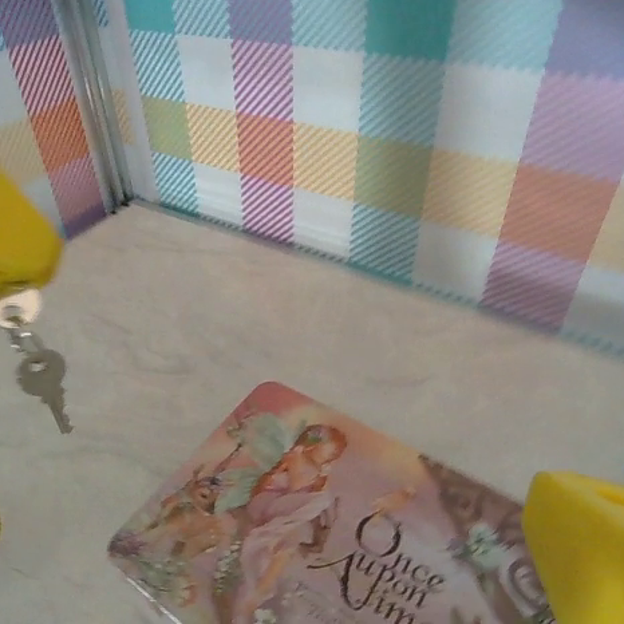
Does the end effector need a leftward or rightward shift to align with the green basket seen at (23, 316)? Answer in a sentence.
No green basket in view, so I can't say.
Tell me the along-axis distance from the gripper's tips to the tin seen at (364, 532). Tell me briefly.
Approx. 16.0 cm.
